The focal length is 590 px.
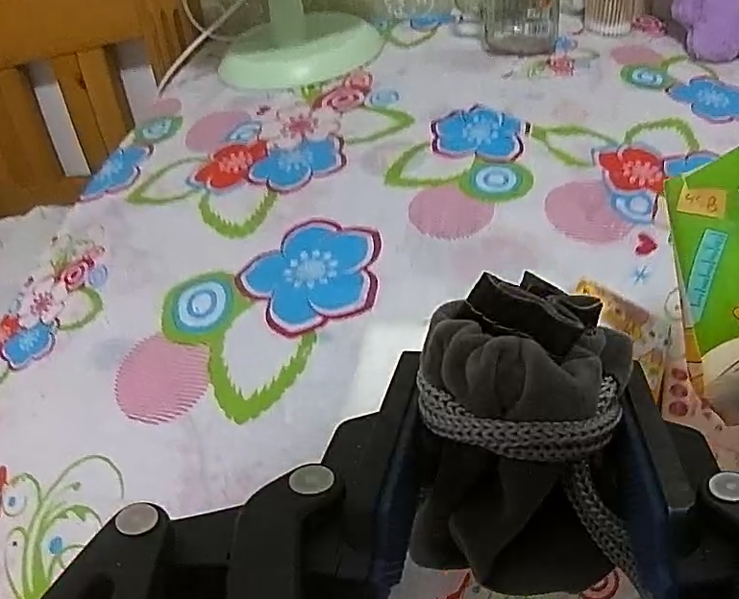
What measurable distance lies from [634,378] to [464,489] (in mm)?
37

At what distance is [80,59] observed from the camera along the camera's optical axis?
67.8 cm

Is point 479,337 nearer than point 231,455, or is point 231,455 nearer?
point 479,337

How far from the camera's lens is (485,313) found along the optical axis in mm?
103

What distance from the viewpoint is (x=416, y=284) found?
1.059 feet

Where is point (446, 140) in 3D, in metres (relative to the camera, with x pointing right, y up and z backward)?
(0.055, 0.117, -0.424)

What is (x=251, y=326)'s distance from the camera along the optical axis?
31.7cm

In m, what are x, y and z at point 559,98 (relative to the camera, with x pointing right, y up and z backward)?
(0.156, 0.169, -0.457)

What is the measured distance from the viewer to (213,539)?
0.265 feet

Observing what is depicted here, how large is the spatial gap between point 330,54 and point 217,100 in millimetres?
117

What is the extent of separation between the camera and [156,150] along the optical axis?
0.477m

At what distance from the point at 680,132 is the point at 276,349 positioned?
13.29 inches

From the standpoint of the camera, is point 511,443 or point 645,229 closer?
point 511,443

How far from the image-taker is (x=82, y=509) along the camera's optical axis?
0.810ft

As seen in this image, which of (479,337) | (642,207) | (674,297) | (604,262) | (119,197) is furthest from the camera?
(119,197)

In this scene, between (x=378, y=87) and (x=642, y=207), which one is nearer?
(x=642, y=207)

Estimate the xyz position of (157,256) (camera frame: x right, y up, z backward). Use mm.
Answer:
(-141, 24, -371)

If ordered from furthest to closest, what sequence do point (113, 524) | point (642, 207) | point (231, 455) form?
point (642, 207) > point (231, 455) > point (113, 524)

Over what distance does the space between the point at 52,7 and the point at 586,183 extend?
0.692 metres

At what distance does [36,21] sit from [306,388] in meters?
0.678

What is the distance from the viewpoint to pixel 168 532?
0.078m

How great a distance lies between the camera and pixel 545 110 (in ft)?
1.446

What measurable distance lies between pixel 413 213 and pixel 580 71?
0.257 metres
